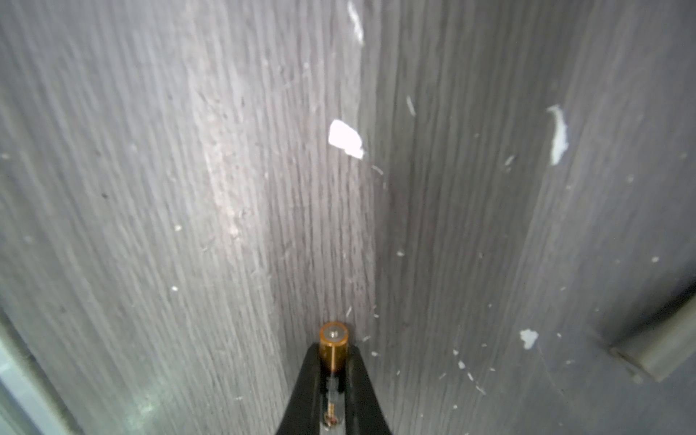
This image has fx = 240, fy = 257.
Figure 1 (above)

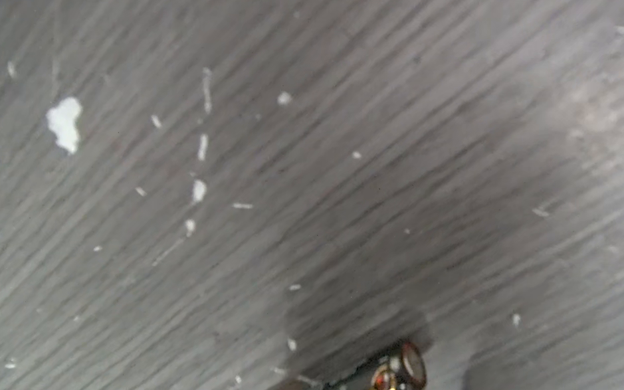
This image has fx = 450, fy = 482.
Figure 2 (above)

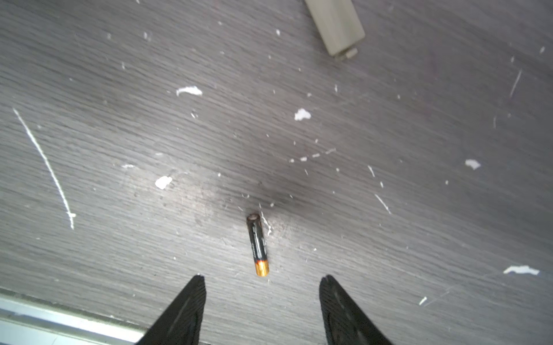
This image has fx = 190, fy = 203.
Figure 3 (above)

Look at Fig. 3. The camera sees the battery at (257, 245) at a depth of 14.3 centimeters.
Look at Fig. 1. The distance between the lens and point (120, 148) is 6.5 centimeters.
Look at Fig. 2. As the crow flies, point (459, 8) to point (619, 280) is 5.6 centimeters.
